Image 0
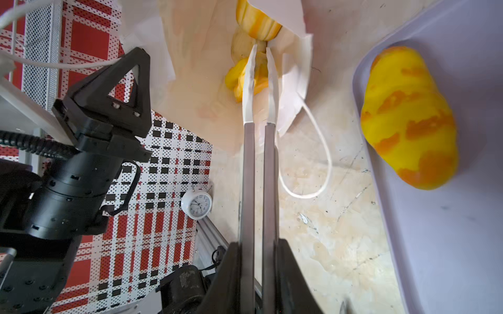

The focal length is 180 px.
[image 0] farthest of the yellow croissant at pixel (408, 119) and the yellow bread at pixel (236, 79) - the yellow bread
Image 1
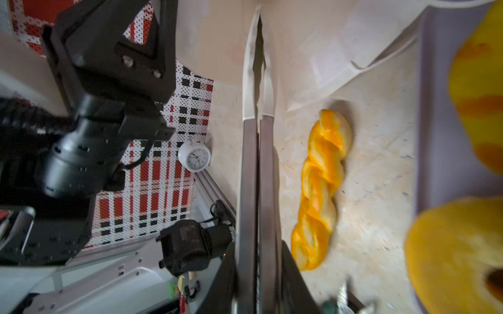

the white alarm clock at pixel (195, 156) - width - 0.095 m
